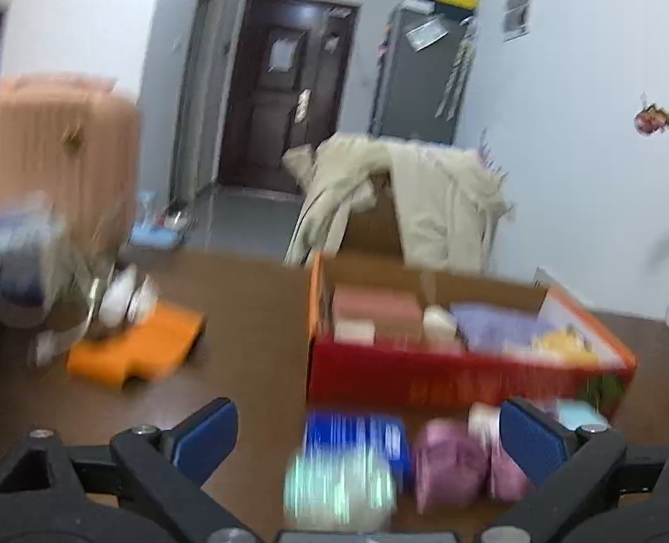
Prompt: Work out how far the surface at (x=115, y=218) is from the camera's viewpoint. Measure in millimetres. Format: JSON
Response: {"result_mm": 560}

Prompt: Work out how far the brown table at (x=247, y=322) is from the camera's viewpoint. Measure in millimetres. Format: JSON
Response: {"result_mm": 520}

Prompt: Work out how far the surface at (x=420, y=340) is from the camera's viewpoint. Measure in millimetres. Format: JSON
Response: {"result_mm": 537}

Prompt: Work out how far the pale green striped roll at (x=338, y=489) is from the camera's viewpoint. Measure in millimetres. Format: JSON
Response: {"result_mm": 241}

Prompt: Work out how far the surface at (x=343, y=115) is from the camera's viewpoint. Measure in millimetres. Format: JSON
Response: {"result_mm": 4572}

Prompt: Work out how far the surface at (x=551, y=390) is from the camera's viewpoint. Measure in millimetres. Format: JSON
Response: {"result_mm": 391}

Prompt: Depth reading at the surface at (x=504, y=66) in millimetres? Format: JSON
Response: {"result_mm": 2181}

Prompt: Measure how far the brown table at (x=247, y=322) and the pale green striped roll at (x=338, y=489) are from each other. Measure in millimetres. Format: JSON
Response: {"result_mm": 303}

